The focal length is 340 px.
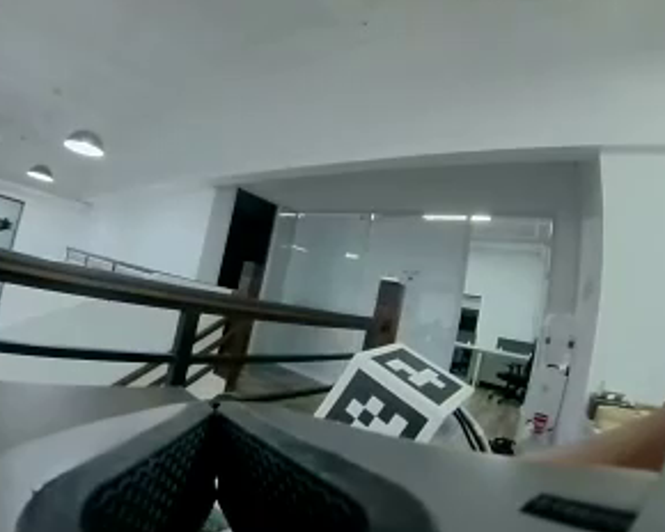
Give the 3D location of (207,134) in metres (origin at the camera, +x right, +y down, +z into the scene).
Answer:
(-1.429, -1.592, 3.759)

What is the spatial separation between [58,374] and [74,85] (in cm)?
454.2

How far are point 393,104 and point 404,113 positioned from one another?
13.6 centimetres

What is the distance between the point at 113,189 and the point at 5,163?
6.878ft

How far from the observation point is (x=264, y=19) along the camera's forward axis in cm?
295.3

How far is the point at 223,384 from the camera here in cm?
315.3

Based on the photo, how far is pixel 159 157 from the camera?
13.988 feet

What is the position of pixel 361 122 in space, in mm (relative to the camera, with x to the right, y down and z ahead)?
(276, -1161, 2781)

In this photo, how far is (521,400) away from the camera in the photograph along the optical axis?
6.004 meters

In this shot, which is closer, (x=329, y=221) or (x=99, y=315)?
(x=99, y=315)

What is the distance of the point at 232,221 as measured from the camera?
4441mm

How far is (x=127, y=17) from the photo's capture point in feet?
8.872

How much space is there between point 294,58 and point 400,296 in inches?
100.14

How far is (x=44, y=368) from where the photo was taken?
1575 mm

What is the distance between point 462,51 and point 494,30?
0.943ft

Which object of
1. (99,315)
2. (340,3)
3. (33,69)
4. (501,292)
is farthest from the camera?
(501,292)

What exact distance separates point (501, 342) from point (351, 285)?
3589mm

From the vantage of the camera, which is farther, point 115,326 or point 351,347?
point 351,347

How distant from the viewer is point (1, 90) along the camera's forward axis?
3490 mm

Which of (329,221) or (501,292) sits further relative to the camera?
(501,292)

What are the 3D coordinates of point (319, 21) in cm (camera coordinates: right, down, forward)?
(1.3, -237.7, 299.8)

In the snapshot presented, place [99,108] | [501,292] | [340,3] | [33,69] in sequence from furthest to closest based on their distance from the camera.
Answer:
[501,292] → [99,108] → [33,69] → [340,3]

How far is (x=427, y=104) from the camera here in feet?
8.241
